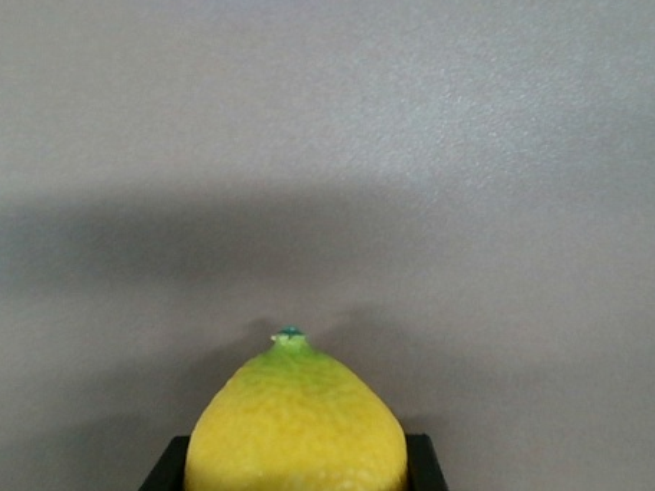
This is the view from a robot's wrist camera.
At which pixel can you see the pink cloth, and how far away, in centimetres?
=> Not in this picture.
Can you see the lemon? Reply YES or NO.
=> YES.
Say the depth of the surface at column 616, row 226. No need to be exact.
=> 17 cm.
